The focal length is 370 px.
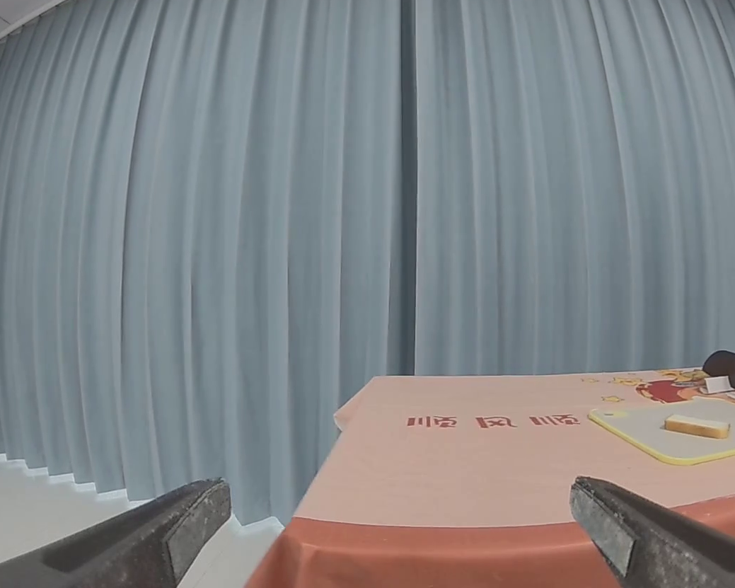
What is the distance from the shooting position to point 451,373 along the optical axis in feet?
4.081

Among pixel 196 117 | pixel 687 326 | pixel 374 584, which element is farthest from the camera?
pixel 196 117

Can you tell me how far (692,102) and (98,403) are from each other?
9.746 feet

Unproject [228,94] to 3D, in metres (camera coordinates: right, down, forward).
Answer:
(-0.597, -0.849, 1.407)

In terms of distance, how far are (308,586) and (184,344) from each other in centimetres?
135.4

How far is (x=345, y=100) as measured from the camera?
1.315m

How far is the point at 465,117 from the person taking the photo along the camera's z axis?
127.4 cm

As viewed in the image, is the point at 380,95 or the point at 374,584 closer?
the point at 374,584

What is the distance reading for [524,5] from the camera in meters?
1.272

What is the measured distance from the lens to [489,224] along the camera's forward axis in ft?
4.100

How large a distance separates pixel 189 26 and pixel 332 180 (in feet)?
3.806

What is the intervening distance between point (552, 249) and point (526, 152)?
37.1cm

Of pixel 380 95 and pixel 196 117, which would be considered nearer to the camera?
pixel 380 95

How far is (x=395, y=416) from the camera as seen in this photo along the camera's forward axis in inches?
19.63

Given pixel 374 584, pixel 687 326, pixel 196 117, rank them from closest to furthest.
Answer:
1. pixel 374 584
2. pixel 687 326
3. pixel 196 117

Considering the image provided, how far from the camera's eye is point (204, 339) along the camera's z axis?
1382 millimetres

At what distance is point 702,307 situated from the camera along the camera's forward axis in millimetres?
1147

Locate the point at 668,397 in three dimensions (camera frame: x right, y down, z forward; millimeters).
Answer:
(504, 172, 490)

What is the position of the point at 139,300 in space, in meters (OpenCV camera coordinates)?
(-0.964, 0.022, 1.413)

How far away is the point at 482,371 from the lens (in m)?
1.226

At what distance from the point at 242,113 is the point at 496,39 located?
1.082 m

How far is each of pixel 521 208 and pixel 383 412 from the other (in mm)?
1022

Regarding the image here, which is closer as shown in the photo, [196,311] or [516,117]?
[516,117]
